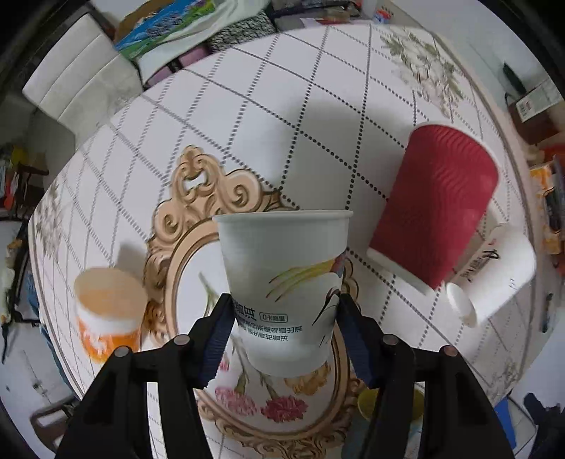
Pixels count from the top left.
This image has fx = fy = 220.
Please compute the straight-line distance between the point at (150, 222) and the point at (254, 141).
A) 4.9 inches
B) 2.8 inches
A)
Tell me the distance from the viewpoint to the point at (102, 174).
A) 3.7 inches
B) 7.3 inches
B)
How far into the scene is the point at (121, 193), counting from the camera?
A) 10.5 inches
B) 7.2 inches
B)
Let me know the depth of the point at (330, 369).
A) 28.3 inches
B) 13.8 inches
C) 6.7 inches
C)
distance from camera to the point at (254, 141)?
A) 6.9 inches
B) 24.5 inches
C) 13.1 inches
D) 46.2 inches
A)
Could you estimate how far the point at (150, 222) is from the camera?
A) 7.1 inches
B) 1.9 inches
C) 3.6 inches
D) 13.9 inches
A)
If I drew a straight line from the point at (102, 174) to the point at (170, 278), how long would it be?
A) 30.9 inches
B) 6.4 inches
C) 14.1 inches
B)
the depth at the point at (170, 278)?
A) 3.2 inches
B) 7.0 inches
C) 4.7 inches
B)
